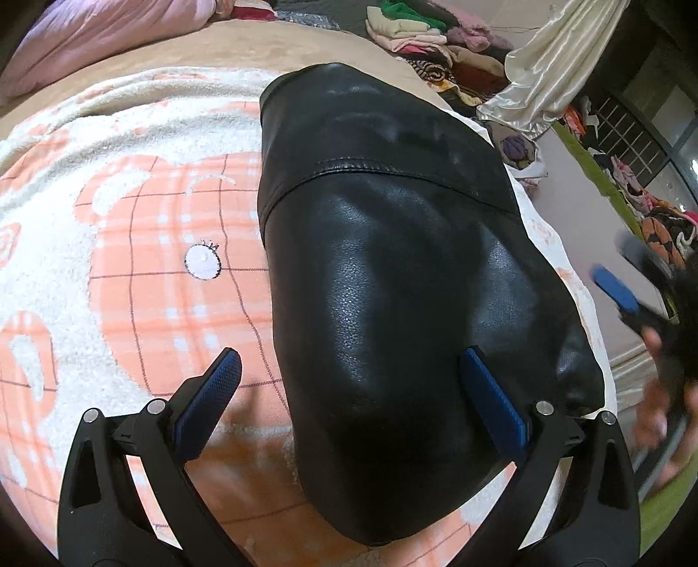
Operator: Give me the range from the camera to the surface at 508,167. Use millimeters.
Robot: 1149 millimeters
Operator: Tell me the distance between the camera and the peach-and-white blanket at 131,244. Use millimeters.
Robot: 146 millimeters
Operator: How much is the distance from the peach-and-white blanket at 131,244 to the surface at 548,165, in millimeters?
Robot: 1976 millimeters
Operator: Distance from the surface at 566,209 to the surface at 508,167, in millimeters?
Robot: 532 millimeters
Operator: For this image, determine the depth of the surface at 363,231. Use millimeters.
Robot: 100 millimeters
